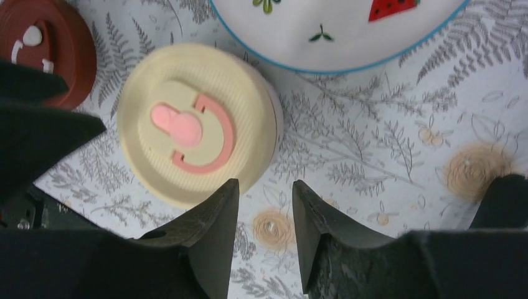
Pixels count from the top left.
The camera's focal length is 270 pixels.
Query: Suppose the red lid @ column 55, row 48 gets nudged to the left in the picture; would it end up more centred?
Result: no
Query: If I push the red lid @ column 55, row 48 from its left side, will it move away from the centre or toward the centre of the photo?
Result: toward the centre
